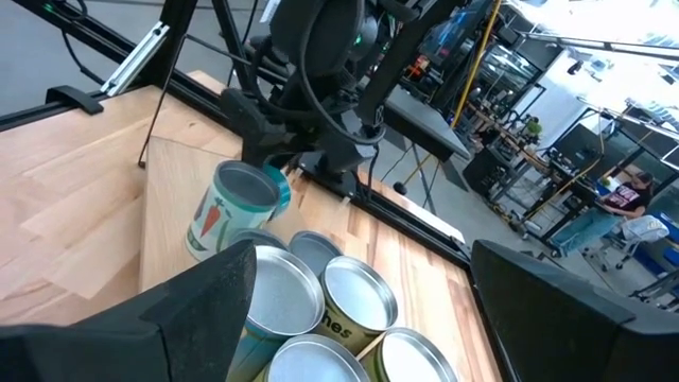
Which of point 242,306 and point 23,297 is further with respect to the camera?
point 23,297

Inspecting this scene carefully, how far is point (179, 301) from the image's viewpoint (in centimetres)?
6.5

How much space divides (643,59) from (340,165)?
4836 millimetres

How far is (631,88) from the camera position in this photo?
12.944 ft

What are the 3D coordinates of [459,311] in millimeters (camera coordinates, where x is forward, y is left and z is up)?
(600, -215, -207)

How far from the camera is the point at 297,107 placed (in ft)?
1.065

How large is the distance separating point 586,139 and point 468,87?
3430 millimetres

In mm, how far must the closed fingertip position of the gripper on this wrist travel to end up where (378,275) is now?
187

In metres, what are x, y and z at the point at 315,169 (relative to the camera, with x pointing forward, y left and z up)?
(0.652, 0.040, 0.045)

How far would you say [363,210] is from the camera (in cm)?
68.2

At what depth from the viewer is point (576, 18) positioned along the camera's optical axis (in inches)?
153.22

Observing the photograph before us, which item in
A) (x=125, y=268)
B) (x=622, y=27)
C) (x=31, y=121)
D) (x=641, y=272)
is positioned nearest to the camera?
(x=125, y=268)

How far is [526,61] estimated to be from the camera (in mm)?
4270

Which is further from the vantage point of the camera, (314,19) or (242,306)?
(314,19)

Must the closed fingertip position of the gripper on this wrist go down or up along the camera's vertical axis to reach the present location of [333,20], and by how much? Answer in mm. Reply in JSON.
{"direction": "up", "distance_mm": 141}

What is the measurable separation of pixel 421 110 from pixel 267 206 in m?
0.928

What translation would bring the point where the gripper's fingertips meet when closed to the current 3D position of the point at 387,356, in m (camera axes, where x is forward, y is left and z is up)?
(0.113, -0.022, -0.087)

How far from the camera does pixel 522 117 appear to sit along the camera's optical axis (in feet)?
13.863

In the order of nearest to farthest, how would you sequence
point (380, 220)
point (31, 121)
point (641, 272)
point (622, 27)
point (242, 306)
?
point (242, 306) < point (31, 121) < point (380, 220) < point (622, 27) < point (641, 272)

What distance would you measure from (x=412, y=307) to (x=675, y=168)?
4.838 metres

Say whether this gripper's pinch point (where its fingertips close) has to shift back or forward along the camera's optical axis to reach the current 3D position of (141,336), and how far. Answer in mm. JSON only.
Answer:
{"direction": "back", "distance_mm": 57}

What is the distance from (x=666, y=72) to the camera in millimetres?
3744

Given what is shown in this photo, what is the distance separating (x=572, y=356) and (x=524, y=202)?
4620 mm

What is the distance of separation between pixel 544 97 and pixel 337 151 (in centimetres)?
474.5

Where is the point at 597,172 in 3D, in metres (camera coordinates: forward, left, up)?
(3.672, -2.806, 0.220)

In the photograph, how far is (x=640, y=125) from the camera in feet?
12.825

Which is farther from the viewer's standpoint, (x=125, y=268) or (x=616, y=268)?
(x=616, y=268)
